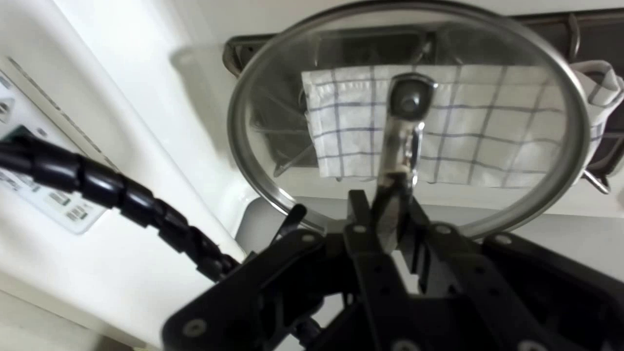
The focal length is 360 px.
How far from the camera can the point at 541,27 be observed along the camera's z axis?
12.28 inches

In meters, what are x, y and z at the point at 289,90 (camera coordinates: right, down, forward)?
(-0.028, -0.095, 0.394)

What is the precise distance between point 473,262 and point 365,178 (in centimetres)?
35.2

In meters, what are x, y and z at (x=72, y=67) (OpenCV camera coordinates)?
(-0.179, -0.081, 0.265)

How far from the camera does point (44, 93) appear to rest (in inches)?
9.76

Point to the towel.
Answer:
[592,92]

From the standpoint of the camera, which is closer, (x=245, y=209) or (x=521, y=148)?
(x=521, y=148)

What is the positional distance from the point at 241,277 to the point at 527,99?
1.054ft

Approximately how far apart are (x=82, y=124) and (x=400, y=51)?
285mm

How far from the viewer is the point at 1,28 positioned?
22.5 cm

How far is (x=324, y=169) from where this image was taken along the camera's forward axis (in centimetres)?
43.8

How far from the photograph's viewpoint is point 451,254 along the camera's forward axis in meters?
0.105

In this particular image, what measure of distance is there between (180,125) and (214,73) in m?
0.086

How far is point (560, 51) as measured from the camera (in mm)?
320

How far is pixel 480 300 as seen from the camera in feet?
0.279

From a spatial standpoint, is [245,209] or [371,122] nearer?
[371,122]

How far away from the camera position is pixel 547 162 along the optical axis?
0.367 metres

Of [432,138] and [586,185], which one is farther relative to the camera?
[586,185]
